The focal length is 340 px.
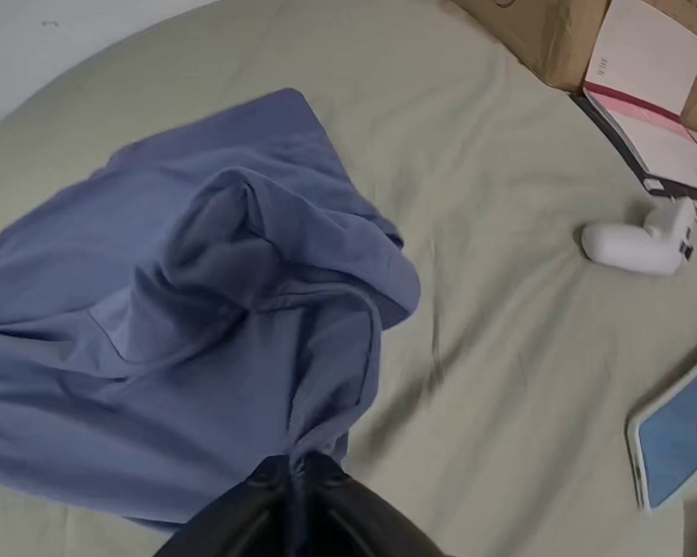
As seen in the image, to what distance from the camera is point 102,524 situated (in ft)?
0.456

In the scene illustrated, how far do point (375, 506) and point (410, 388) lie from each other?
118 millimetres

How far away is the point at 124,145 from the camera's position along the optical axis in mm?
315

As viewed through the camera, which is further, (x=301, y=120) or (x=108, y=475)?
(x=301, y=120)

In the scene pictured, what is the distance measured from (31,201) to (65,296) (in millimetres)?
219

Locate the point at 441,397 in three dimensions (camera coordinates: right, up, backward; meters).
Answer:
(0.055, -0.066, -0.179)

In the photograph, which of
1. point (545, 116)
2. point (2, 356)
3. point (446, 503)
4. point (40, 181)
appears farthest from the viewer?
point (40, 181)

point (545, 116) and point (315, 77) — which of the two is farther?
point (315, 77)

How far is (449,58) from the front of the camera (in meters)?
0.348

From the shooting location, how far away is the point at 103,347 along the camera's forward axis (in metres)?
0.201

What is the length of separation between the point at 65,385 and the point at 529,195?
1.306 ft

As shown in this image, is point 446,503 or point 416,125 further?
point 416,125

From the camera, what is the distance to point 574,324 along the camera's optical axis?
7.65 inches

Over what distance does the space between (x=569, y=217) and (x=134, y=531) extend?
38.9 cm

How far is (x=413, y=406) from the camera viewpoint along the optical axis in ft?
0.584

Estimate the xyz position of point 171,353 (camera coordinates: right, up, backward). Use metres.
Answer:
(-0.115, -0.048, -0.193)

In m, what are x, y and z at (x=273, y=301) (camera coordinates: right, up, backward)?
(-0.045, -0.014, -0.201)

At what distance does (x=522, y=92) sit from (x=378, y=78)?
161 mm

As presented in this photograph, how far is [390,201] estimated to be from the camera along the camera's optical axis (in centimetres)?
24.2

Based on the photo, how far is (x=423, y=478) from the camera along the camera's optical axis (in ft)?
0.523

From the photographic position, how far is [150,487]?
158mm

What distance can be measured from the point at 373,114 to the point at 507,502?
316 millimetres

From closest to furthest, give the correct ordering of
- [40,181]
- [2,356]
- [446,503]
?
[446,503] → [2,356] → [40,181]
